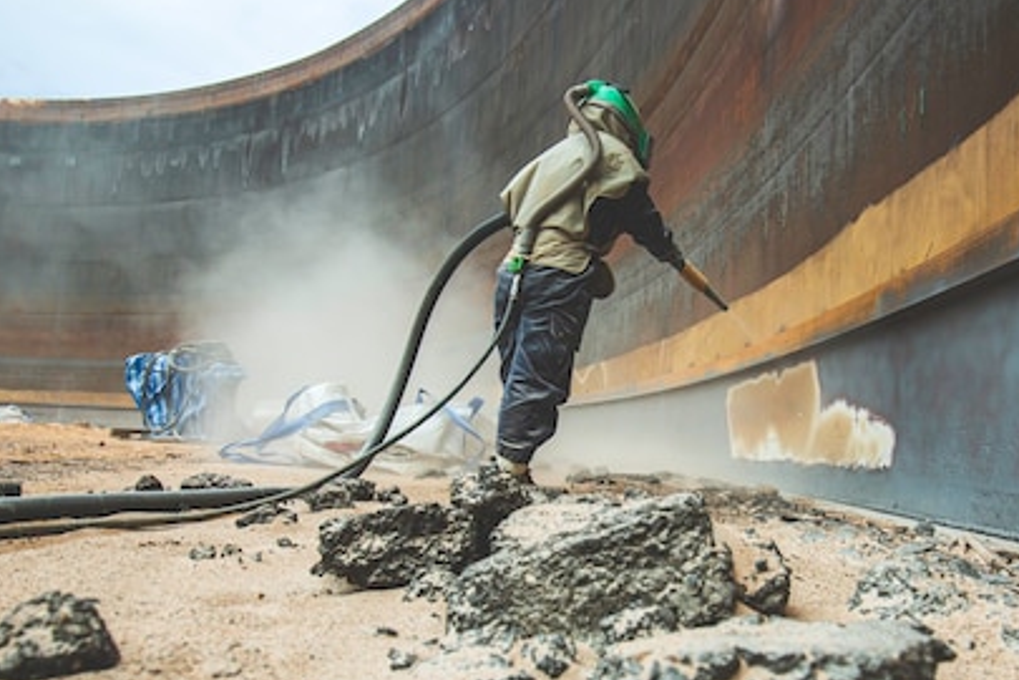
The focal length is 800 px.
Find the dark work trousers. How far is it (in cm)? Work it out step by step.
Pixel: (537, 353)
Opposite edges: (519, 462), (552, 268)
Size in pixels = sqrt((552 - 519)^2 + (462 - 268)^2) = 197 px
True size ≈ 83.4 cm
Depth = focal length * true size / size in pixels = 800 * 83.4 / 197 = 338.7 cm
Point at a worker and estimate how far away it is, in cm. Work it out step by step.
Pixel: (567, 258)
Opposite edges: (506, 469), (617, 86)
Size in pixels = sqrt((617 - 506)^2 + (469 - 86)^2) = 399 px
True size ≈ 171.1 cm
Depth = focal length * true size / size in pixels = 800 * 171.1 / 399 = 343.1 cm
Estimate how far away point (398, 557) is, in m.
2.31
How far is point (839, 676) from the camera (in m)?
1.46
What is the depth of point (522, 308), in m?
3.46
